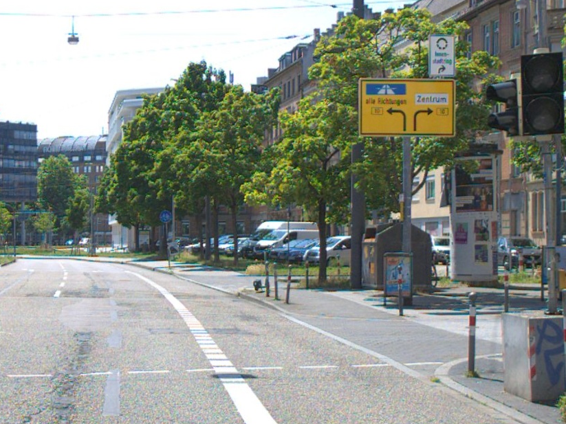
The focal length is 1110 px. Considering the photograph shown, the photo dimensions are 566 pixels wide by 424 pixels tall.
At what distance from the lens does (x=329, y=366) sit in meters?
13.4

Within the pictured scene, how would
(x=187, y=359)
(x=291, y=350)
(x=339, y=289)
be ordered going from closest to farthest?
(x=187, y=359), (x=291, y=350), (x=339, y=289)

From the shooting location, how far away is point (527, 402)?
1071 cm

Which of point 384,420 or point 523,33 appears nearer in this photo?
point 384,420

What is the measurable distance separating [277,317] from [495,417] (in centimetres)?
1302

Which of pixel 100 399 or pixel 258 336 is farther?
pixel 258 336

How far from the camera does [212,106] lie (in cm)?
6588

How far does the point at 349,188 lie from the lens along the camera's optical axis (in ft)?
115

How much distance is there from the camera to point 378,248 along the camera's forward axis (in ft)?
102

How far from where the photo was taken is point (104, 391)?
36.1 feet

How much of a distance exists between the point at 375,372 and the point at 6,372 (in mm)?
4249

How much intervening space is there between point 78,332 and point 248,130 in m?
39.0

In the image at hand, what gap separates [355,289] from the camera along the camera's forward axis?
102ft

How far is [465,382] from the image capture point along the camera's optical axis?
12.0m

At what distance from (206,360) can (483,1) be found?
57693 mm

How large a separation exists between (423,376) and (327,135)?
19.0 metres

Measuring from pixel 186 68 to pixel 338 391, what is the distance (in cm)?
5543

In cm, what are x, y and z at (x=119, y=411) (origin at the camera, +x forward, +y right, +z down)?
(982, -146, 171)

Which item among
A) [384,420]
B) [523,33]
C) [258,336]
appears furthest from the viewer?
[523,33]

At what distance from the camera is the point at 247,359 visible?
1408 centimetres

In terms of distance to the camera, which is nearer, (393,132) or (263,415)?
(263,415)

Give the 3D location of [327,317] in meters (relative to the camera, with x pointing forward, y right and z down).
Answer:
(22.70, 0.88, 2.05)

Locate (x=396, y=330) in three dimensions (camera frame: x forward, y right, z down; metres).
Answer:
(19.37, 1.94, 1.94)
